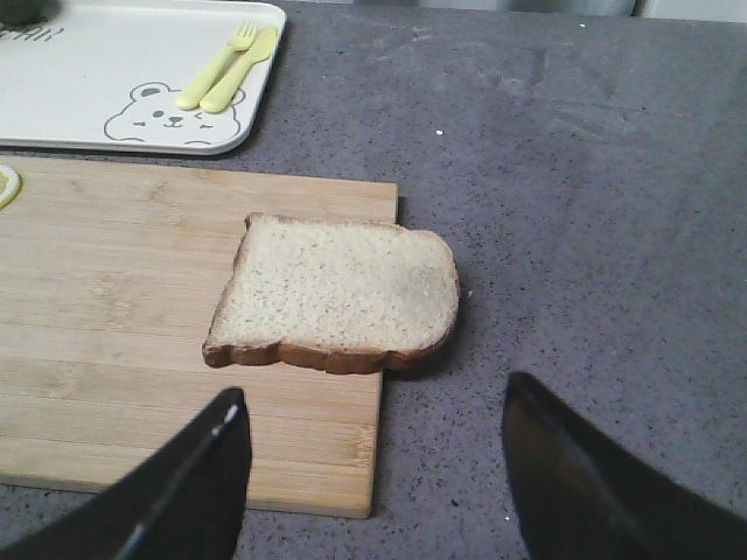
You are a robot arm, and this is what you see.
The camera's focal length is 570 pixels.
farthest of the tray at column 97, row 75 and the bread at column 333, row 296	the tray
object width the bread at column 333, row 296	135 millimeters
